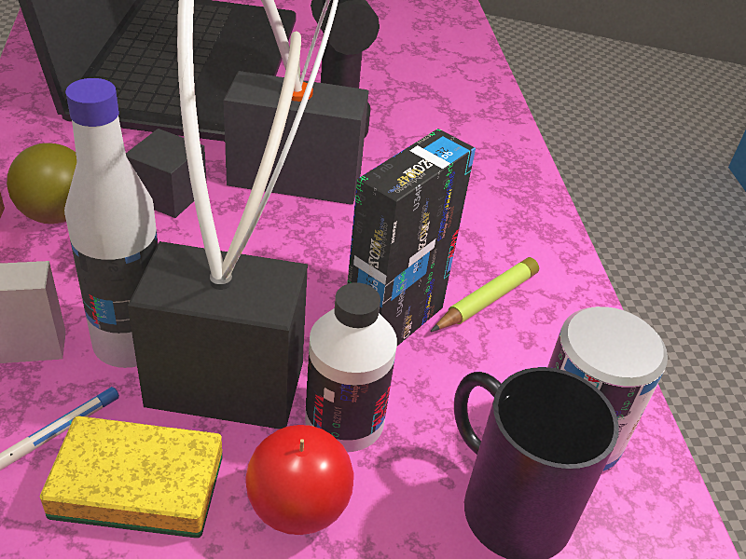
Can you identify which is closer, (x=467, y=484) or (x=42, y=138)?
(x=467, y=484)

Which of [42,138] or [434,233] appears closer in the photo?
[434,233]

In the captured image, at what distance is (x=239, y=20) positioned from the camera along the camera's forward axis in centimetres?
107.6

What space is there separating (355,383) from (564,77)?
8.039ft

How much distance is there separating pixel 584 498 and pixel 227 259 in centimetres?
28.1

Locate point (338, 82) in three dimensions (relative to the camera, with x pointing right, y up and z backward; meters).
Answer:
(-0.035, 0.205, -0.869)

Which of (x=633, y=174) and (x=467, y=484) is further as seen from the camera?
(x=633, y=174)

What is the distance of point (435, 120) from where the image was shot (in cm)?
96.7

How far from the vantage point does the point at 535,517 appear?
531 mm

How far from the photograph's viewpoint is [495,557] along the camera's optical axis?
57.0 cm

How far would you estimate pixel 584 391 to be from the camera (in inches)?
21.56

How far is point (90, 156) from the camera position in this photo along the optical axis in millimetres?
542

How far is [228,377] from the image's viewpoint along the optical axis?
596 mm

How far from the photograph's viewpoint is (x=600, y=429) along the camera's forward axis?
0.544m

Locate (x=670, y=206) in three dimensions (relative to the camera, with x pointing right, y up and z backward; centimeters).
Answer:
(82.5, 20.3, -232.7)

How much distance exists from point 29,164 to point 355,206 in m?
0.317

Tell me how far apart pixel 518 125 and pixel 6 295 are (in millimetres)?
601
